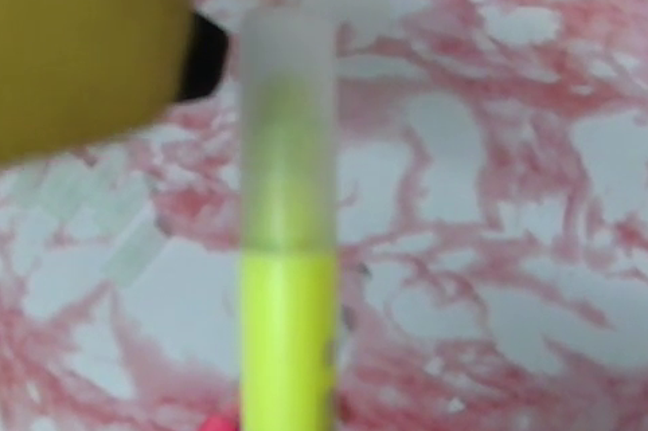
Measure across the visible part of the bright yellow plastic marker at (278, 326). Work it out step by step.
Real span ≈ 1.4 cm
Edge pixels: (242, 326), (335, 326)
Span in pixels = 335 - 242 = 93 px
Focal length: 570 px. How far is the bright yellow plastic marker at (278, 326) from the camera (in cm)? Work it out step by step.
Distance from the camera = focal length · real span / span in pixels = 570 · 1.4 / 93 = 8.6 cm
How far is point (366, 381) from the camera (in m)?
0.227
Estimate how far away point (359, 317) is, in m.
0.242
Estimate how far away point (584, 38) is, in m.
0.280
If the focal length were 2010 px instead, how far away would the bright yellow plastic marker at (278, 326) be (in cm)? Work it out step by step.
Distance from the camera = focal length · real span / span in pixels = 2010 · 1.4 / 93 = 30.3 cm
